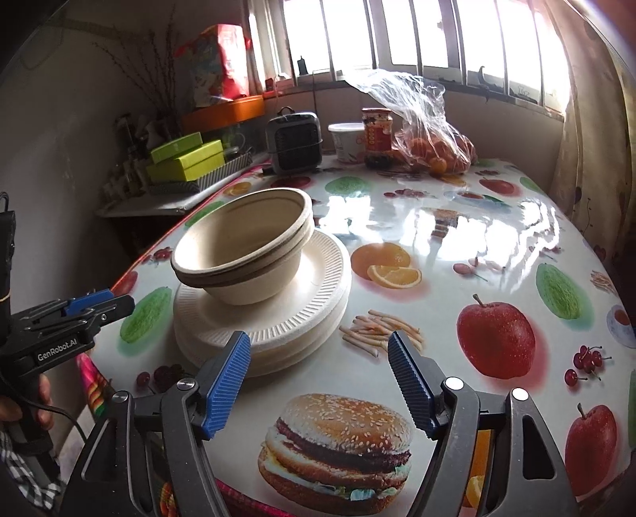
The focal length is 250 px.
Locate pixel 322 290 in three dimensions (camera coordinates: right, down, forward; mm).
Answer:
(4, 17, 201)

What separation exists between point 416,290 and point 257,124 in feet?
2.67

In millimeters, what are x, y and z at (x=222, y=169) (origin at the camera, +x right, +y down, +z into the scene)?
(-264, -280, 603)

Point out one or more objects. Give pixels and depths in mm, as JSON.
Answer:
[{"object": "white tub", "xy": [348, 141], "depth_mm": 507}, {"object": "red-labelled jar", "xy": [377, 135], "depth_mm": 445}, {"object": "small dark grey heater", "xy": [294, 141], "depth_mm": 466}]

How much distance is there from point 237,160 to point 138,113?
715mm

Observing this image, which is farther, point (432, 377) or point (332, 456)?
point (332, 456)

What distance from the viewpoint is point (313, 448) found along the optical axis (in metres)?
0.13

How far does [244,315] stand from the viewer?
7.87 inches

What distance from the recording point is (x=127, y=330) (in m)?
0.22

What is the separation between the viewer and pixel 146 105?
70.0 cm

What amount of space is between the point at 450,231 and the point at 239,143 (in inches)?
28.08

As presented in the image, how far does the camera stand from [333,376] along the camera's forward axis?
167mm

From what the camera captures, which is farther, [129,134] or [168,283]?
[129,134]

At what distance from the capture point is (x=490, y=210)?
318mm

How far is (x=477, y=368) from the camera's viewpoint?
14.8 centimetres

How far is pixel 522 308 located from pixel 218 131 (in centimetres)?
87.1

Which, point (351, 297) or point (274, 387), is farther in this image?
point (351, 297)

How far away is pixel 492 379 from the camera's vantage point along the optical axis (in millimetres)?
137
